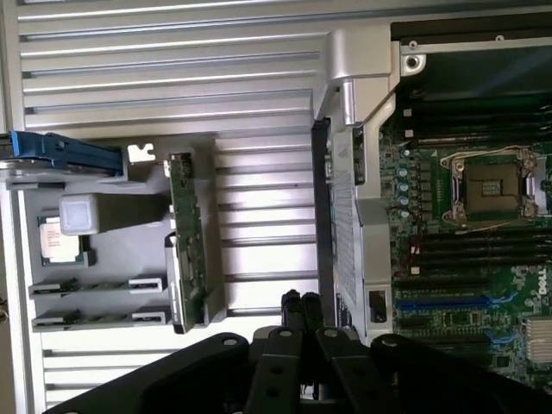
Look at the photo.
more distant: the tray near column 121, row 249 or the wider green card near column 185, row 242:
The tray
the drive near column 60, row 153 vs the spot at pixel column 195, row 142 closest:
The drive near column 60, row 153
the ram near column 97, row 285 distance to camera:
371mm
